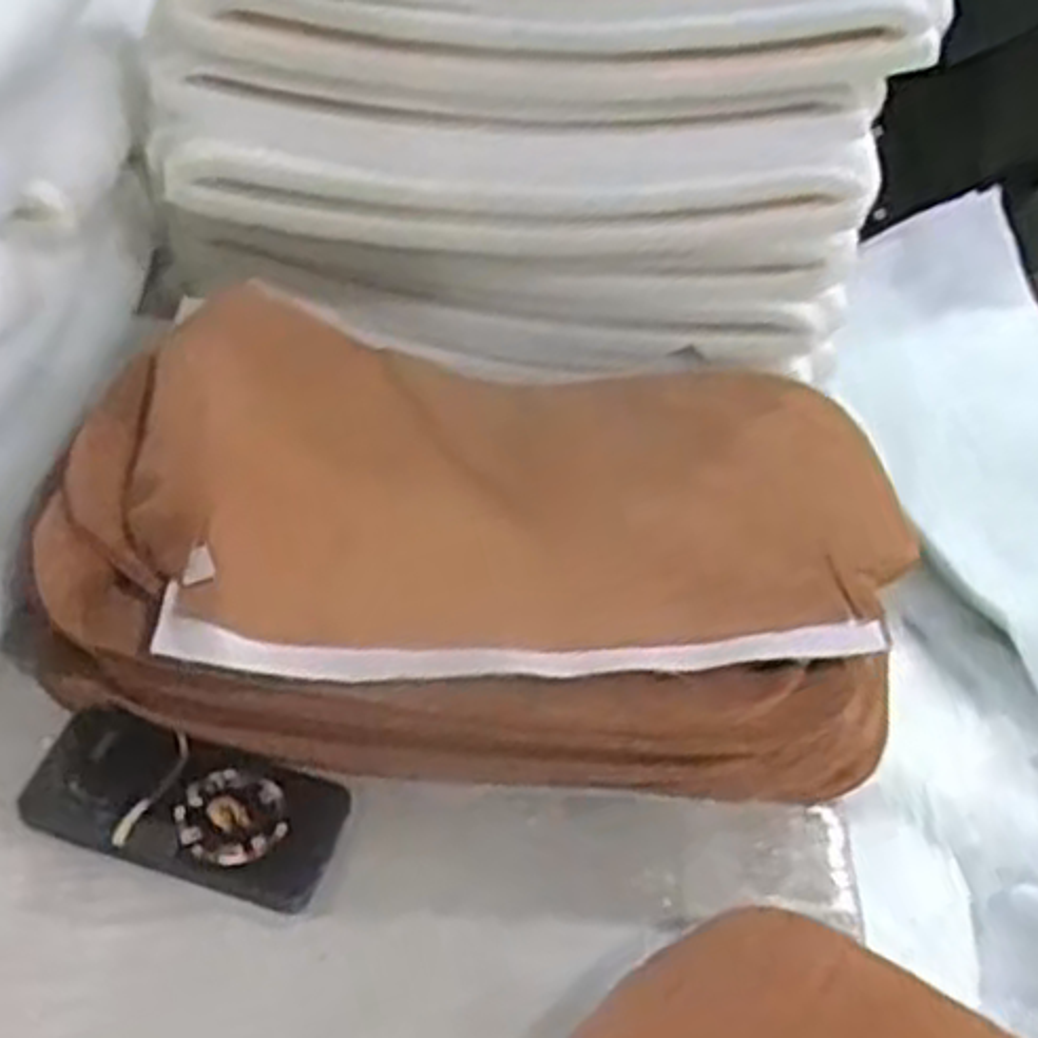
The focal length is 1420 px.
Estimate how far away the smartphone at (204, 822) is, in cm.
76.5
